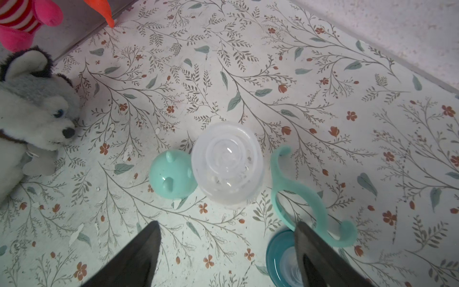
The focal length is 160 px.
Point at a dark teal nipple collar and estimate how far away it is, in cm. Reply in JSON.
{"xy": [280, 255], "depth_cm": 19.3}
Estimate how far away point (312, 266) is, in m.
0.080
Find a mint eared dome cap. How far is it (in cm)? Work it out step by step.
Position in the image: (171, 176)
Edges: (165, 151), (177, 199)
Apparent span = √((177 - 165)² + (199 - 151)²) = 49 px
Physical span ≈ 6.3 cm
Depth = focal length · physical span / apparent span = 160 · 6.3 / 49 = 20.6 cm
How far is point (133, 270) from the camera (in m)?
0.071
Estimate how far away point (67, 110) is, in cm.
25.9
